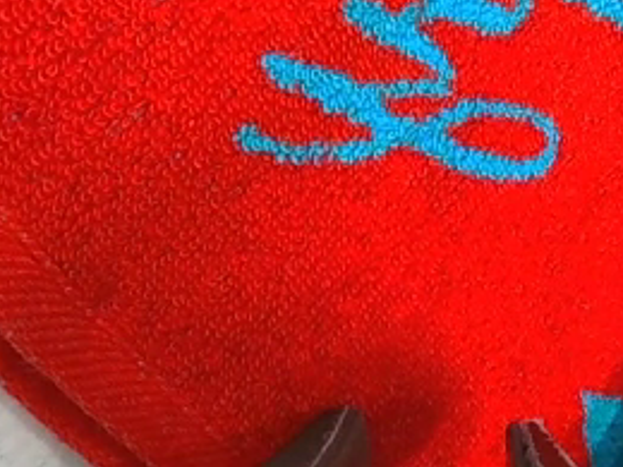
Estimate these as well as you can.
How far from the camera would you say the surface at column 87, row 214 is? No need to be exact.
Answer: 12 centimetres
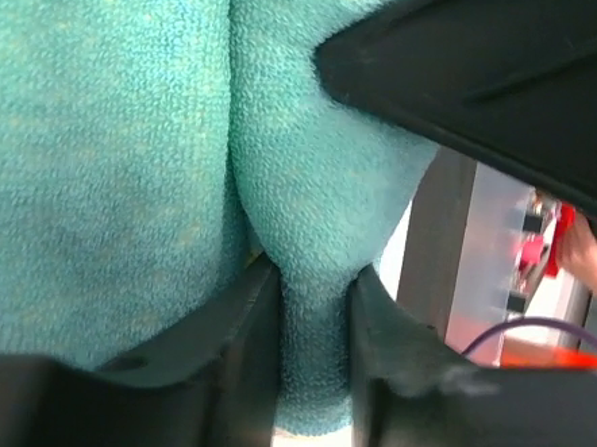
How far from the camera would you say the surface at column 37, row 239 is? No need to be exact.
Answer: 10 centimetres
